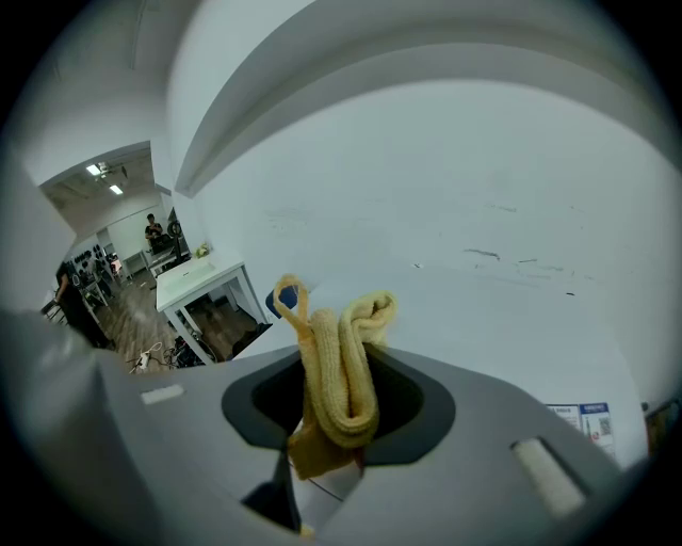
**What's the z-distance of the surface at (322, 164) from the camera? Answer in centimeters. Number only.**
39.2

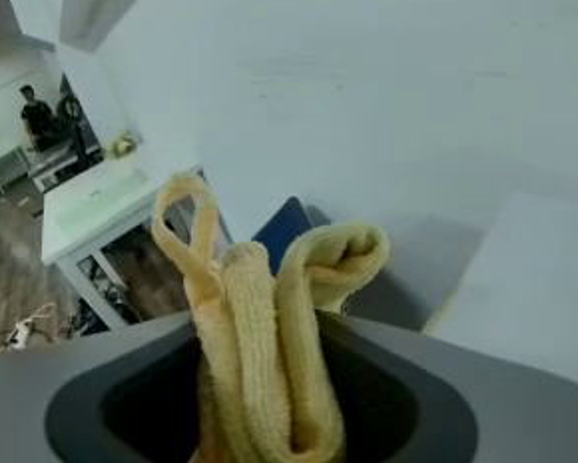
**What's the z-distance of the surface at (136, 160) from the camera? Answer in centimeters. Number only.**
130.6

